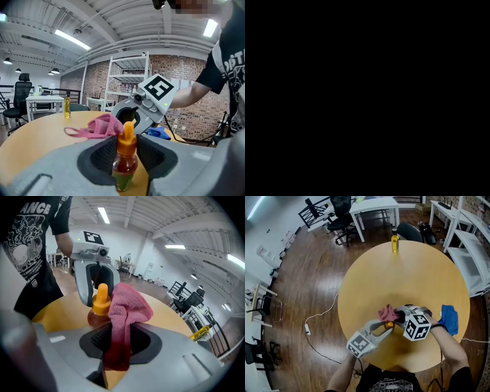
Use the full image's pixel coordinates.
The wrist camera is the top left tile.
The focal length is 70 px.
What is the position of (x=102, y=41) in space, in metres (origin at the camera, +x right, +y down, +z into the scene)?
(-0.772, -2.200, 2.215)

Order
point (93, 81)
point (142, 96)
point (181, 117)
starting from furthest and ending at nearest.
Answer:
point (93, 81)
point (181, 117)
point (142, 96)

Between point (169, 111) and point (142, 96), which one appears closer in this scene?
point (142, 96)

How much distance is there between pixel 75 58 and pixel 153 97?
4.436 m

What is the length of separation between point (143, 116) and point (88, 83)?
350.1 centimetres

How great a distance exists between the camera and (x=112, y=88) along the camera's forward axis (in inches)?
97.34

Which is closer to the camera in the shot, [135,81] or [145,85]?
[145,85]

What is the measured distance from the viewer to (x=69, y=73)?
4.412 meters

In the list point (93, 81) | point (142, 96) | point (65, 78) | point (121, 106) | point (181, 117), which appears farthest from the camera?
point (65, 78)

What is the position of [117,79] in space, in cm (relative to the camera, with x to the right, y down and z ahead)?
(-13.3, -55.4, 196.1)

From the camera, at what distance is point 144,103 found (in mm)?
158

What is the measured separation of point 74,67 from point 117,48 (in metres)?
3.400

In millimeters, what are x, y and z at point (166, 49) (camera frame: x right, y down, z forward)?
(1297, -1512, 1606)

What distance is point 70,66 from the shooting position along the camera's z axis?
4169 millimetres

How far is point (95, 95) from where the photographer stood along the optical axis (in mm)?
2844

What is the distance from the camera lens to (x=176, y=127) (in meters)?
1.423

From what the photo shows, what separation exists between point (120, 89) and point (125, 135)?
170.5 centimetres

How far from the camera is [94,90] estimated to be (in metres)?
2.895

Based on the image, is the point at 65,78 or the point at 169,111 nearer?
the point at 169,111

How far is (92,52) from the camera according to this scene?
2.402m

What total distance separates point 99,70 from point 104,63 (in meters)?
0.375

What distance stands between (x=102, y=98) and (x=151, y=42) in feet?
8.348

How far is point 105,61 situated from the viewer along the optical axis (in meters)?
2.700
